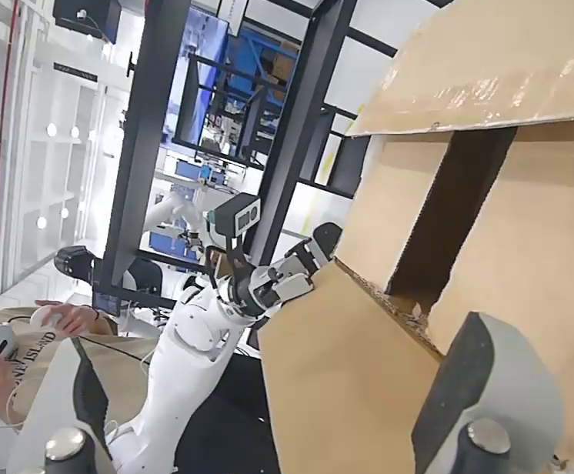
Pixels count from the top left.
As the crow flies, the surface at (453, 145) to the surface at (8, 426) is 604 millimeters.
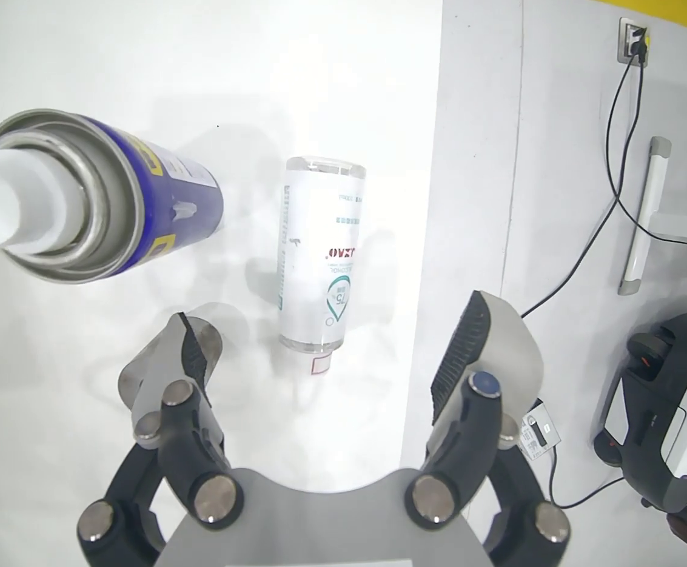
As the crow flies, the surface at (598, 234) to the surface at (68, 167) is 1110 millimeters.
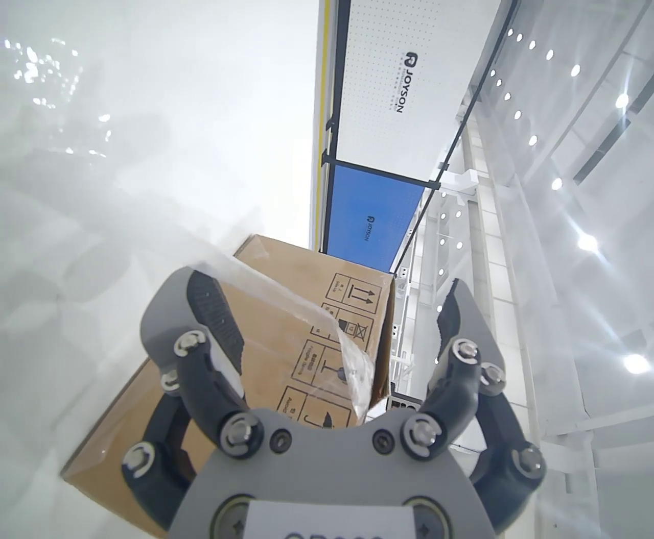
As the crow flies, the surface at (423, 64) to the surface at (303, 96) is 2008 millimeters.
